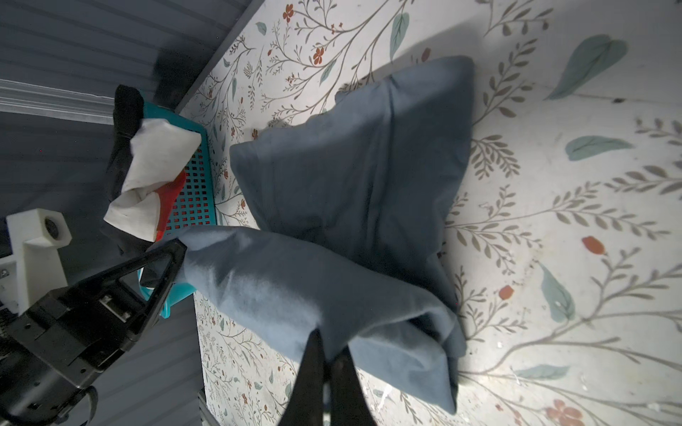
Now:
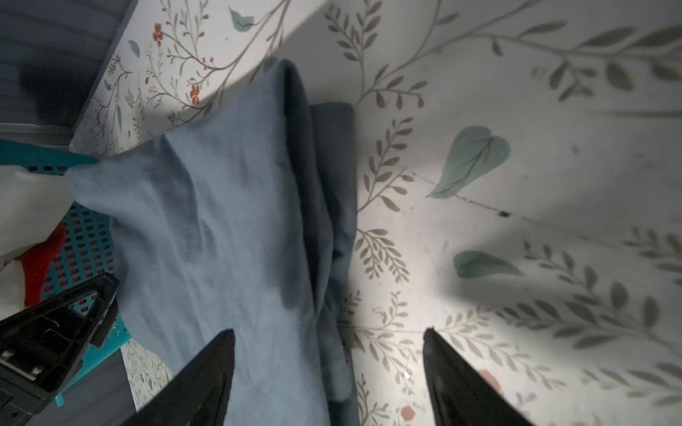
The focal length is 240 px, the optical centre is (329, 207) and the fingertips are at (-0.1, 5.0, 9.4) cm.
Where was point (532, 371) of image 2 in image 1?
[638, 227]
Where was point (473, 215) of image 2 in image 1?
[588, 106]
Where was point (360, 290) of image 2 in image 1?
[467, 191]
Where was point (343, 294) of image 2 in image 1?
[453, 198]
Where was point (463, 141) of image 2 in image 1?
[583, 49]
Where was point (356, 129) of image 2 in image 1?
[480, 57]
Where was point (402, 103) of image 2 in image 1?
[528, 29]
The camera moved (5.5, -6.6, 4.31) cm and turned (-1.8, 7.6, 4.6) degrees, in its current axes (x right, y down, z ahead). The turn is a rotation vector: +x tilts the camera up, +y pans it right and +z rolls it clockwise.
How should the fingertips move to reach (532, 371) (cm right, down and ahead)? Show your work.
Same point in image 1: (638, 227)
Lens distortion: small
With the camera's turn undone = (638, 227) rotated by (1.8, -7.6, -4.6) degrees = (565, 197)
Disparity in y = 197 - 371 = -174 px
Pixels from centre = 197 - 207 = -10 px
Depth = (focal length · move down - pixels from centre · move ahead) / disparity = (240 · (-6.6) - (-10) · 4.31) / (-174) = (-1584 - (-43.1)) / (-174) = -1540.9 / (-174) = 8.9 cm
Right of the camera ≈ 7.6 cm
Down from the camera ≈ 5.7 cm
From the fingertips = (right, down, depth) - fingertips = (7.6, 5.7, 8.9) - (-0.1, 5.0, 9.4) = (7.7, 0.7, -0.5) cm
Between the fingers? no
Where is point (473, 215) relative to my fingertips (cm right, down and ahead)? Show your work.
Same point in image 1: (588, 106)
Lens distortion: small
With the camera's turn undone = (588, 106) rotated by (1.8, -7.6, -4.6) degrees = (522, 92)
Disparity in y = 92 - 215 = -123 px
Pixels from centre = 92 - 207 = -115 px
Depth = (focal length · move down - pixels from centre · move ahead) / disparity = (240 · (-6.6) - (-115) · 4.31) / (-123) = (-1584 - (-495.65)) / (-123) = -1088.35 / (-123) = 8.8 cm
Right of the camera = (x - centre x) · depth / focal length = (473 - 329) · 8.8 / 240 = 5.3 cm
Down from the camera = (y - centre y) · depth / focal length = (215 - 207) · 8.8 / 240 = 0.3 cm
From the fingertips = (right, down, depth) - fingertips = (5.3, 0.3, 8.8) - (-0.1, 5.0, 9.4) = (5.4, -4.7, -0.6) cm
Between the fingers? no
